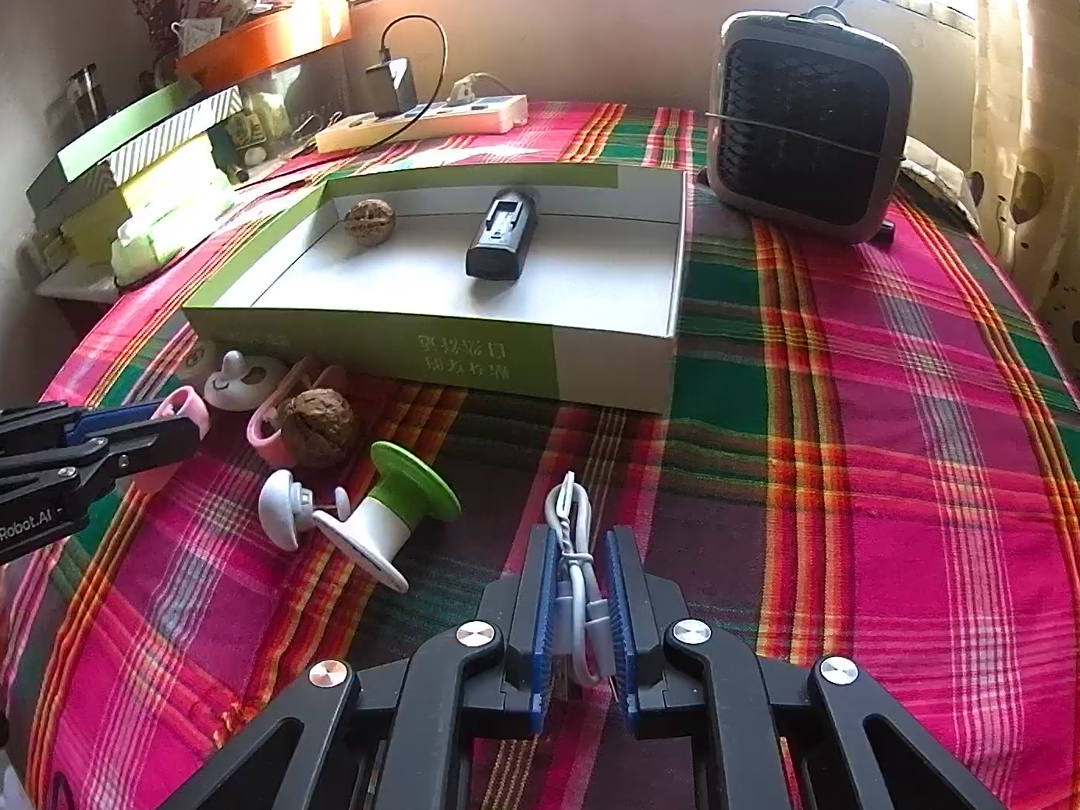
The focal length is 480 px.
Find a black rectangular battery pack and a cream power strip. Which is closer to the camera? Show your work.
Black rectangular battery pack: at (503, 243), depth: about 21.5 cm
Cream power strip: at (429, 123), depth: about 41.5 cm
Depths: 21.5 < 41.5
Answer: black rectangular battery pack
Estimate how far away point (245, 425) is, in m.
0.178
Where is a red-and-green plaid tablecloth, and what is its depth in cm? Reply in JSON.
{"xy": [892, 442], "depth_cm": 15.6}
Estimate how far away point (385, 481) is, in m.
0.129
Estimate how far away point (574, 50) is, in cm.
48.6
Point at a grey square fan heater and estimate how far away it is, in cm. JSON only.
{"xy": [810, 126], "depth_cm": 20.2}
